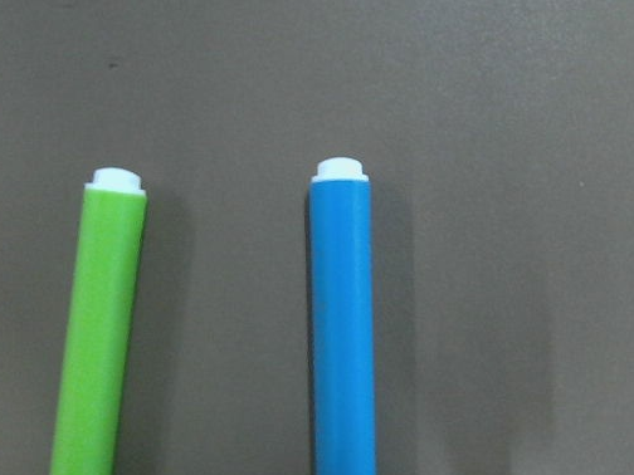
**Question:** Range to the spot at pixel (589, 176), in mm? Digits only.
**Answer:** 158

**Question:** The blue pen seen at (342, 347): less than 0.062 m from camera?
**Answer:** nope

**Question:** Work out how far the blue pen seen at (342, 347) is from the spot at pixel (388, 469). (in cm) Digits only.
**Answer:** 3.9

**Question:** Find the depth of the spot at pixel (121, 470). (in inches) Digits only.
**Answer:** 6.5

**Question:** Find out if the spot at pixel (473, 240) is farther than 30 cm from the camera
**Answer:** nope

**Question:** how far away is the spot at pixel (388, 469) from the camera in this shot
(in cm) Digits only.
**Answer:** 16.0

